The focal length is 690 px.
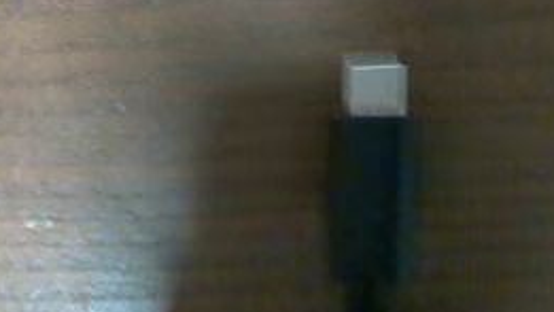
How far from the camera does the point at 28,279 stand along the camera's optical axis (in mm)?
100

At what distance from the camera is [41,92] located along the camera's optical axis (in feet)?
0.325

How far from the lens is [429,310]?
0.093 metres

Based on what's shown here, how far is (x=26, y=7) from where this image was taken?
0.324 feet

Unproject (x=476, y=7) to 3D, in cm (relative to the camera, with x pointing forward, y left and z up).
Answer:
(9.1, -2.7, 2.0)

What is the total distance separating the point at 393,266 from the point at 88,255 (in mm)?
43

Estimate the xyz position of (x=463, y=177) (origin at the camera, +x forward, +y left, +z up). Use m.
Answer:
(0.092, -0.025, -0.003)

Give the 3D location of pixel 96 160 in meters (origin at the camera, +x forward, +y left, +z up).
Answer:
(0.098, 0.026, -0.001)

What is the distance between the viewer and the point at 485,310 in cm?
9.2

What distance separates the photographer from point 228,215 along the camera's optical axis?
3.78 inches

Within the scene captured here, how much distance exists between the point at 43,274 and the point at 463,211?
0.197 ft

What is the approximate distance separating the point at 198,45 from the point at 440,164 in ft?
0.121

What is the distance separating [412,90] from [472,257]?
0.079ft

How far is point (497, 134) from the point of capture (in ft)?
0.300

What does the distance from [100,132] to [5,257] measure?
2.3 cm

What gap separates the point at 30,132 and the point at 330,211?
0.044 meters

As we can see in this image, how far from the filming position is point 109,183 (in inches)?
3.86

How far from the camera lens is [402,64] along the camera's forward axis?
0.304 feet
